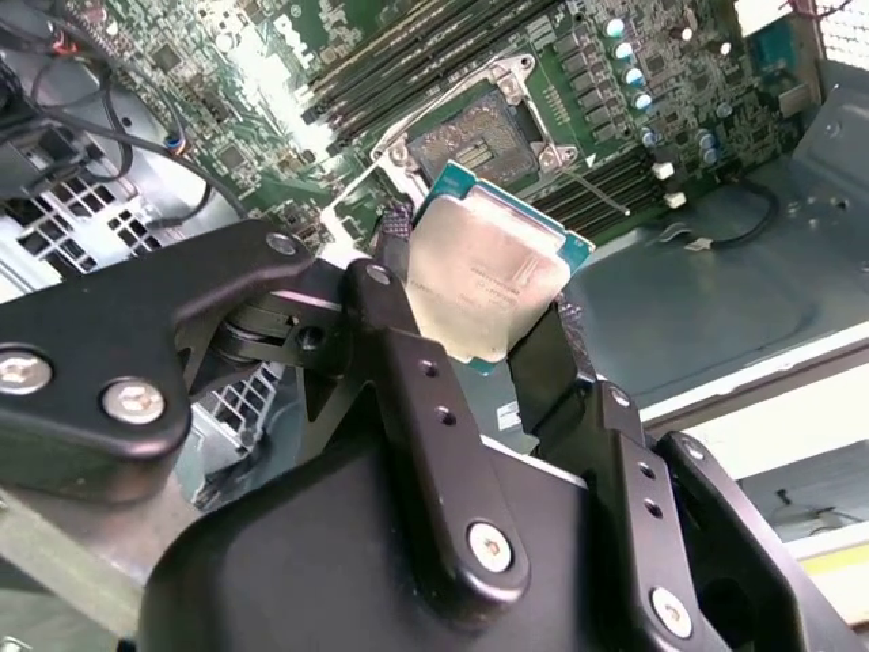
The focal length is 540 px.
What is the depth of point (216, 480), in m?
0.349
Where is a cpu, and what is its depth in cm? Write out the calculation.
Pixel: (489, 265)
Edges: (410, 232), (542, 311)
Apparent size = sqrt((542 - 410)^2 + (311 - 232)^2) = 154 px
Physical size: about 4.2 cm
Depth = focal length * physical size / apparent size = 540 * 4.2 / 154 = 14.7 cm
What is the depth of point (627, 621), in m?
0.065
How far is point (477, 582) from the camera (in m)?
0.057
